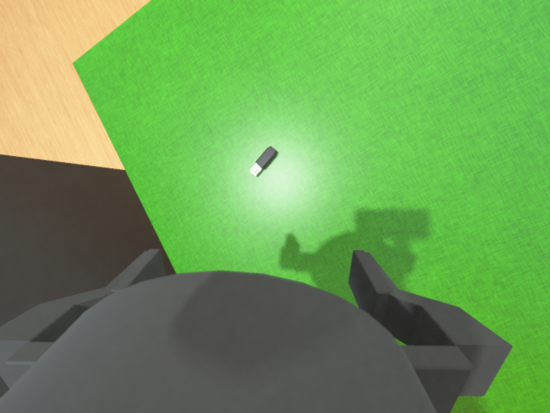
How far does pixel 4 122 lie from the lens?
1.489 meters

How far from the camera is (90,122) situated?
1375 millimetres

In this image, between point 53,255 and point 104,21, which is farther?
point 104,21

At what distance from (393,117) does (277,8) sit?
0.714 feet

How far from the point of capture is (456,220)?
288 millimetres

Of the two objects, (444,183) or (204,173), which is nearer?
(444,183)

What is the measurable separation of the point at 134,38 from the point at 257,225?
34.6cm

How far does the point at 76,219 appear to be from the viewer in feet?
1.868

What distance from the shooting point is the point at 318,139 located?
0.312 m

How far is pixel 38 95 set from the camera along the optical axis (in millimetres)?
1430

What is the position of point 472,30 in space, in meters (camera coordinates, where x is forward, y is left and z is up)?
(0.274, -0.238, 0.212)

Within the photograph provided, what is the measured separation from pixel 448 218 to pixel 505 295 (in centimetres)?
11.7

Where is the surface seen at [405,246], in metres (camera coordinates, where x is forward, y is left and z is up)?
(0.300, -0.173, -0.053)

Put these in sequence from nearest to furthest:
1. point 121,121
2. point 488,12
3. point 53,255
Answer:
point 488,12
point 121,121
point 53,255

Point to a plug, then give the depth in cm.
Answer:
(263, 160), 31.3 cm

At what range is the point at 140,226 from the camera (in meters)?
0.752

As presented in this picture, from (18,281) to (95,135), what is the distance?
127.0 centimetres

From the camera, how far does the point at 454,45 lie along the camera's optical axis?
0.911 feet
